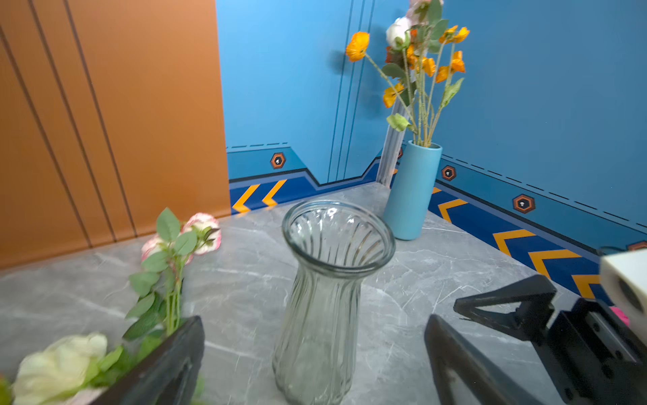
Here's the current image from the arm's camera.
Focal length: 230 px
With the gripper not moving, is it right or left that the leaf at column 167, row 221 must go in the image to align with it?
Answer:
right
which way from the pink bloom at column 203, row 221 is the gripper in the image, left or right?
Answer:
right
